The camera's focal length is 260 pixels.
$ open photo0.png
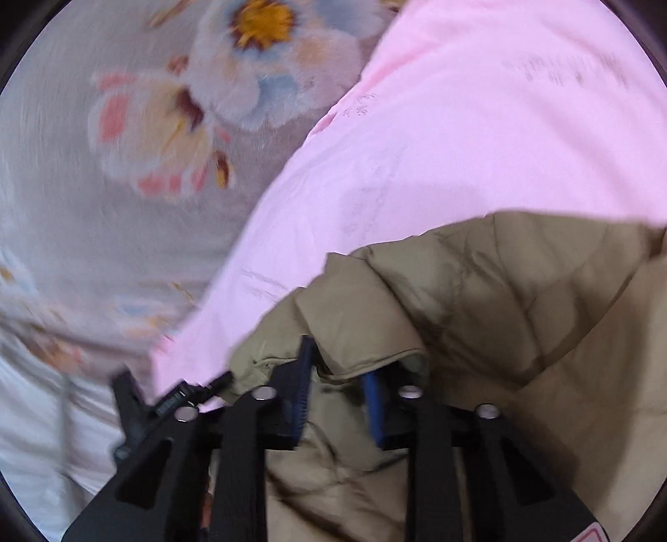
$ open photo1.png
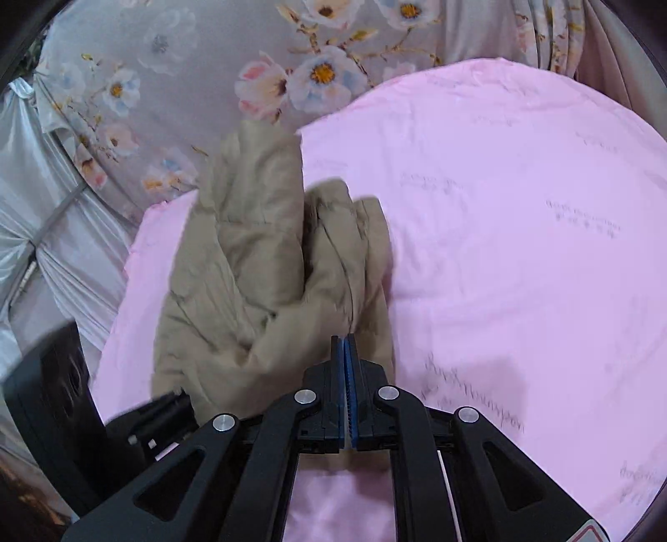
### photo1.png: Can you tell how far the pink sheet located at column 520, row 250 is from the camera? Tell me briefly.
Estimated at 0.195 meters.

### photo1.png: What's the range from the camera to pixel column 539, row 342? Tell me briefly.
0.146 meters.

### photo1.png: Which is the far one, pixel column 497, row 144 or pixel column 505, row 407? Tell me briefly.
Farther: pixel column 497, row 144

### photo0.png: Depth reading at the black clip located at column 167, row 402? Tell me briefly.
Estimated at 0.175 meters.

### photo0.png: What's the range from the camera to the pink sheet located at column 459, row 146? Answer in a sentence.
I'd estimate 0.136 meters.

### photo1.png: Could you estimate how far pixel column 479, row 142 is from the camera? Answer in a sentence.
I'd estimate 0.317 meters.

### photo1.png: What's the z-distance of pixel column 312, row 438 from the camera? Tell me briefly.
Looks like 0.062 meters.

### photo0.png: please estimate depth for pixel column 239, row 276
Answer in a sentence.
I'd say 0.328 meters.

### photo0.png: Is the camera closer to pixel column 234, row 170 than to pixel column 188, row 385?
Nope.

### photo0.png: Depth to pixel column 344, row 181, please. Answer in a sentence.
It's 0.212 meters away.

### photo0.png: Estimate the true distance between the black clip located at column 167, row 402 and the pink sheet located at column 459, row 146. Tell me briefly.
roughly 0.305 meters

